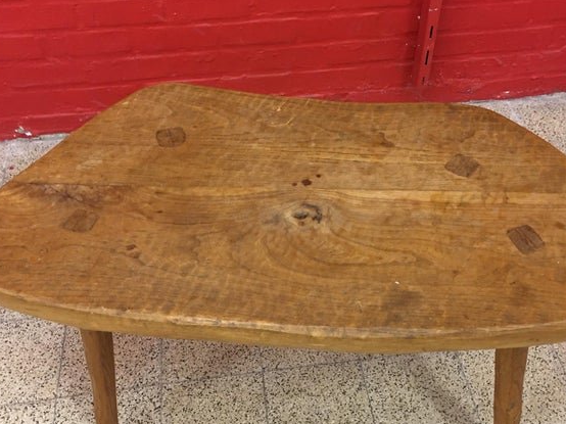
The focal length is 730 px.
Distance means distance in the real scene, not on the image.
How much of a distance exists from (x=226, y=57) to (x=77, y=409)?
42.6 inches

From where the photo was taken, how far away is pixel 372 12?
2.11 meters

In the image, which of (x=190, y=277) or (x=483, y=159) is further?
(x=483, y=159)

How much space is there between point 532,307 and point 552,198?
277 mm

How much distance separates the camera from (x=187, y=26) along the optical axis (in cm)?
207

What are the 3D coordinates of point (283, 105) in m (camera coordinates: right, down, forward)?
(0.00, -0.22, 1.54)

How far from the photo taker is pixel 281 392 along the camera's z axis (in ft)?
5.21

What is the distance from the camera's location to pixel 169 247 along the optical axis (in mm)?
1217

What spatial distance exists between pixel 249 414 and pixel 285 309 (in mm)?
536

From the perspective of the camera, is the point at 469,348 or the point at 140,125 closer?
the point at 469,348

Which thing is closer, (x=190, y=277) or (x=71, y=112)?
(x=190, y=277)

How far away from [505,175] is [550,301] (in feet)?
1.07

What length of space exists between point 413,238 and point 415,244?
0.05 ft

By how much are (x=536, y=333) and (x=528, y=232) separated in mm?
213

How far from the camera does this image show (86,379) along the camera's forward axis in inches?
64.1

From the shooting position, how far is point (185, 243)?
1224 mm

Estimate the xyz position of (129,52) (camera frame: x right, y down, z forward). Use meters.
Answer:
(-0.43, -0.45, 2.11)

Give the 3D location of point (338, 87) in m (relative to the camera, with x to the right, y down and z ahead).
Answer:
(0.17, -0.39, 2.28)

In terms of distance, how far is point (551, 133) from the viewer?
7.42ft

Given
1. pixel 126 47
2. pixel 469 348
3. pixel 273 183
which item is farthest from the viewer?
pixel 126 47

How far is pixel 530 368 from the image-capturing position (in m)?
1.62

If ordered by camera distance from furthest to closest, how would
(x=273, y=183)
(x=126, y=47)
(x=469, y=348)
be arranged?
(x=126, y=47) → (x=273, y=183) → (x=469, y=348)

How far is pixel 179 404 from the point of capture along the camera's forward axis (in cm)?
157
